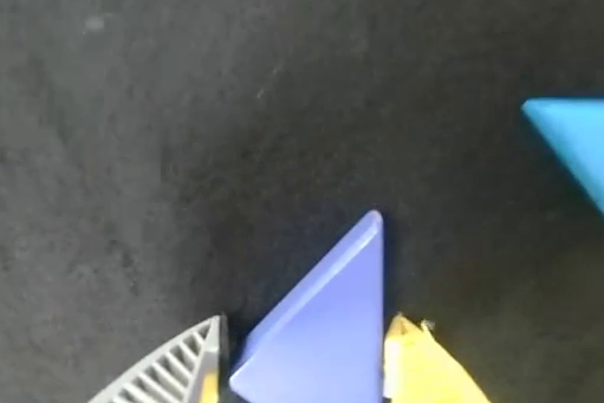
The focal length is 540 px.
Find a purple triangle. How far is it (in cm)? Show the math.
Location: (328, 353)
Endpoints: (242, 349), (381, 349)
Apparent size = 381 − 242 = 139 px
Real size ≈ 2.7 cm
Distance from the camera = focal length × real size / apparent size = 540 × 2.7 / 139 = 10.5 cm
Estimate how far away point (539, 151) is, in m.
0.093
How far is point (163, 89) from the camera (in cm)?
8.9
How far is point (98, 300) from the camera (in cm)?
10.8
